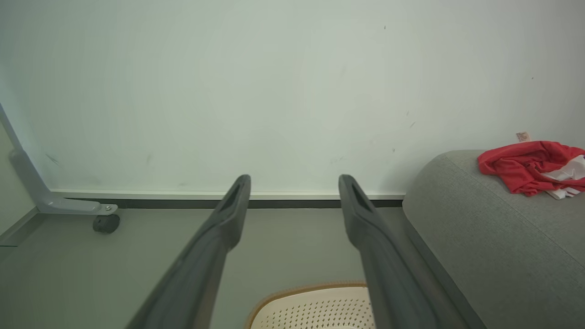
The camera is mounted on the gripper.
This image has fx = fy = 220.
### From this vantage point, how far off is the grey leg at pixel (67, 205)? Tell me briefly.
That's 0.565 metres.

### From this vantage point, how far off is the cream basket at pixel (315, 306)? Tell me briefly.
That's 0.458 metres.

### From this vantage point, how far off is the spot at pixel (75, 23)? Tell me briefly.
That's 0.431 metres.

### From this vantage point, how far off is the spot at pixel (137, 217)? Tell me briefly.
That's 0.668 metres.

### From this vantage point, how far off is the spot at pixel (211, 28)? Tell me briefly.
That's 0.482 metres.

### From this vantage point, how far off is the spot at pixel (484, 39)? Tell me briefly.
That's 0.579 metres.

### What's the depth to the spot at pixel (83, 279)? Tell me briefly.
0.499 metres.

### How far is the grey leg at pixel (67, 205) located from the cream basket at pixel (315, 306)? Tell me briefly.
I get 0.697 metres.

